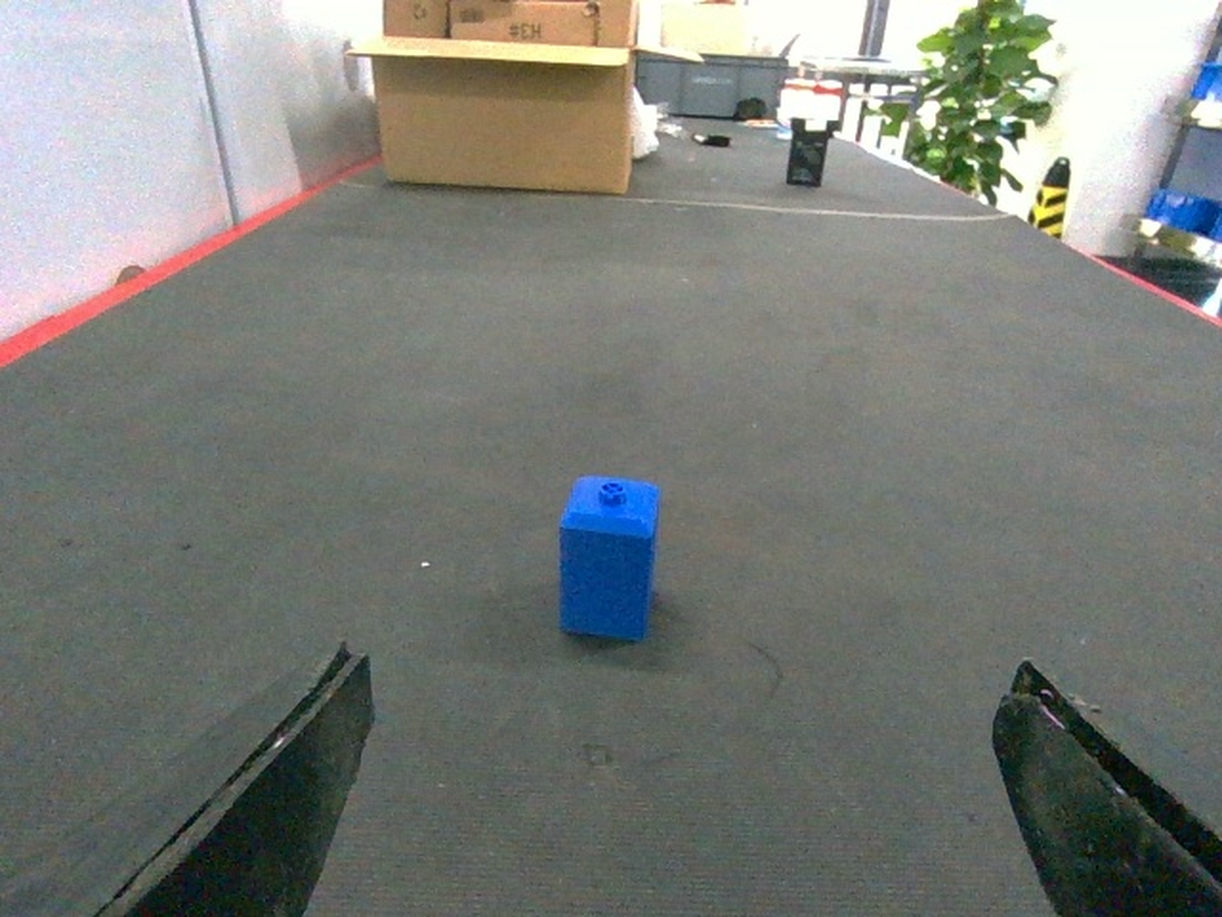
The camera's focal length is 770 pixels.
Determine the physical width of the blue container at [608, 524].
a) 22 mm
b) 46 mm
b
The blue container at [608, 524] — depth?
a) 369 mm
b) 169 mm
a
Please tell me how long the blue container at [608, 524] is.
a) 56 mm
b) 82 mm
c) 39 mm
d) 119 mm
b
